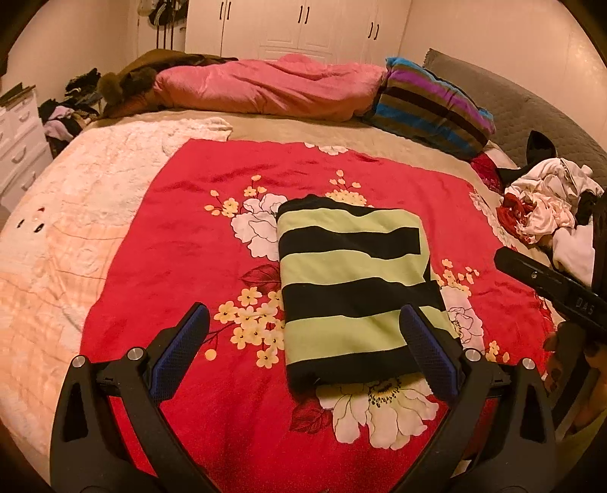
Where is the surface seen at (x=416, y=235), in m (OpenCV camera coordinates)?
(0.151, -0.009, 0.286)

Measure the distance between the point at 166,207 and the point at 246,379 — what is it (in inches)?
11.69

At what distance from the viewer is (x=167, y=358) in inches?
2.68

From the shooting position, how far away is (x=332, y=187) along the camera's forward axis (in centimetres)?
45.4

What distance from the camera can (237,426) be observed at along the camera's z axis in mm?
168

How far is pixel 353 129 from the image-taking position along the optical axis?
2.538ft

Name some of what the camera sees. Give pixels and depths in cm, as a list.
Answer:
- bed (311,131): 68.2 cm
- folded striped garment (353,281): 24.3 cm
- red floral blanket (182,243): 30.7 cm

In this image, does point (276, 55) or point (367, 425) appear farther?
point (276, 55)

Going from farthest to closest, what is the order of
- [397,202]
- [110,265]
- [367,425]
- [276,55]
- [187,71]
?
[276,55], [187,71], [397,202], [110,265], [367,425]

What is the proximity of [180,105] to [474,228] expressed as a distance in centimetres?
105.5

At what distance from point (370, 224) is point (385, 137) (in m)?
0.64

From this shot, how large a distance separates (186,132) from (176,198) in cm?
34.7

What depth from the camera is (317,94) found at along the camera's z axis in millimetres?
689

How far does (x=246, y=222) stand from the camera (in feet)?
1.18

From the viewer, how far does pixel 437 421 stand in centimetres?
18.0

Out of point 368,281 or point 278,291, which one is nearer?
point 368,281

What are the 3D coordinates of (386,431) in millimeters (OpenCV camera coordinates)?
(89, 205, 178)

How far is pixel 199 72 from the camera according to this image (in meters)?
0.66
